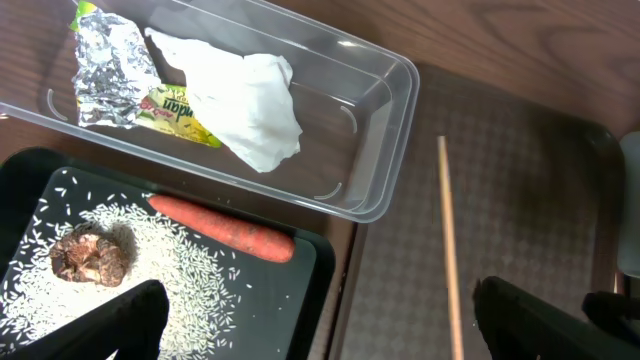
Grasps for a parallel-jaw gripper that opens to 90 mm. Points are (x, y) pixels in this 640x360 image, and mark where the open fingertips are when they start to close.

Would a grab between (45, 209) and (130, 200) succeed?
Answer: No

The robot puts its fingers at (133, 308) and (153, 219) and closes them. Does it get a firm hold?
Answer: No

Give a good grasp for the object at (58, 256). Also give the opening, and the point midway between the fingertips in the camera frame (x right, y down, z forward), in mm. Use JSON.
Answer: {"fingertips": [[87, 292], [105, 221]], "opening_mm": 61, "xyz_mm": [-194, 65, 276]}

